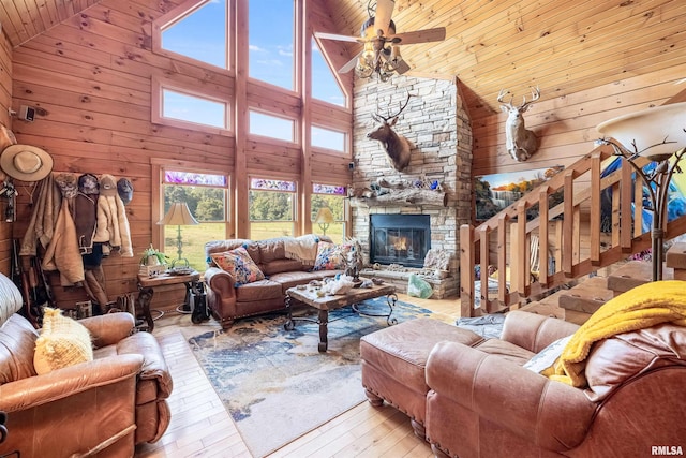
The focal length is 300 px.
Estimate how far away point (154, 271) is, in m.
3.673
